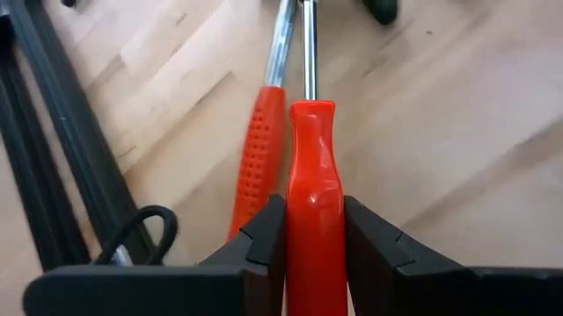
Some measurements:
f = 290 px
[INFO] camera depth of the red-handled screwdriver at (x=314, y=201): 3.5 inches
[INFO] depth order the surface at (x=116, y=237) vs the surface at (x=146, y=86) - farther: The surface at (x=146, y=86)
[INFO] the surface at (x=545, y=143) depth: 4.6 inches
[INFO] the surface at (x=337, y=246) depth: 3.5 inches
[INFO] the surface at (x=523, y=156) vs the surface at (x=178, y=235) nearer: The surface at (x=523, y=156)
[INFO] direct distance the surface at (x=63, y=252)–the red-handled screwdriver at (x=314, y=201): 8.1 inches
